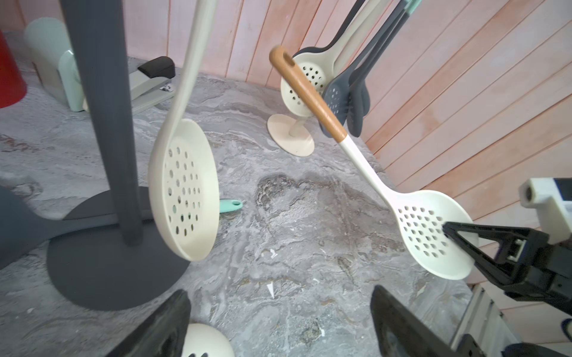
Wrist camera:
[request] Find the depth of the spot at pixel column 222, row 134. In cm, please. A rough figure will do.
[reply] 40 centimetres.
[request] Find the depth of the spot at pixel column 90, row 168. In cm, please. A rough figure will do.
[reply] 26 centimetres.
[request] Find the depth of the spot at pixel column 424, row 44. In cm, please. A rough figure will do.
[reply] 60 centimetres.
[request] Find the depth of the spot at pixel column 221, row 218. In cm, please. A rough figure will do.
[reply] 30 centimetres.
